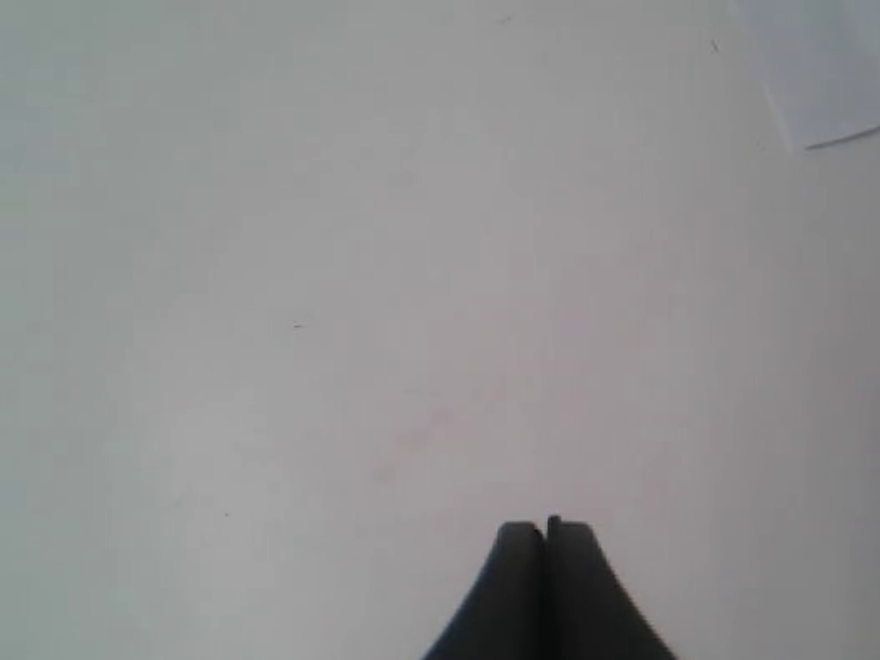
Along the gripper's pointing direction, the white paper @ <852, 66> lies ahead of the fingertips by 268 mm.
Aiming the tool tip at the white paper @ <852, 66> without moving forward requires 133 mm to the right and 67 mm up.
